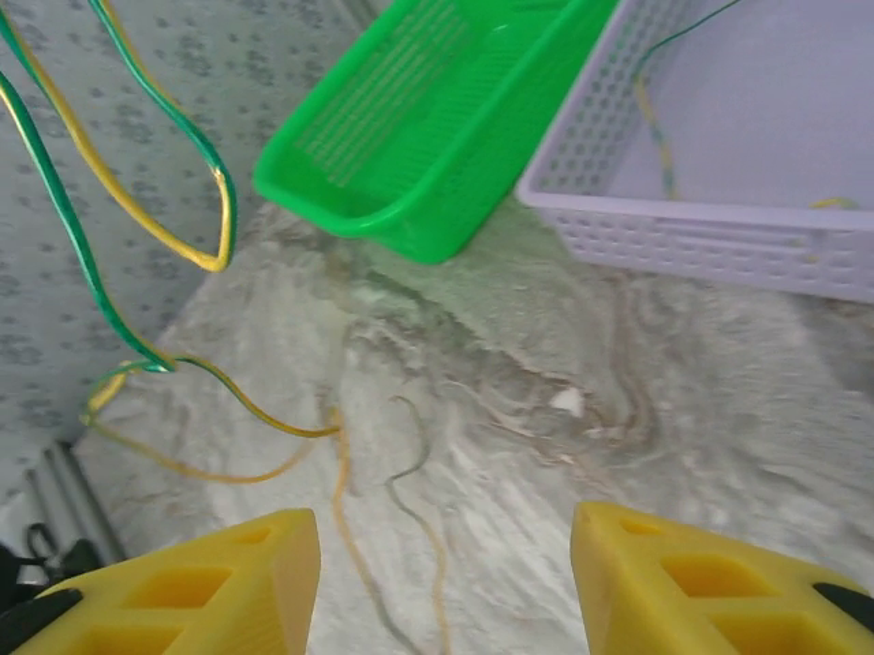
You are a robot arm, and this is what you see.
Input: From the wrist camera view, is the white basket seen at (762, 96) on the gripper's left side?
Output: no
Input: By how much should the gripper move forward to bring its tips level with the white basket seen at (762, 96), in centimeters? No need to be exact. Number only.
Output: 34
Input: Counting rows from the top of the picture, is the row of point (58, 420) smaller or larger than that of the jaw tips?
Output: smaller
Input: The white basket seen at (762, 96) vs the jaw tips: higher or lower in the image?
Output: higher
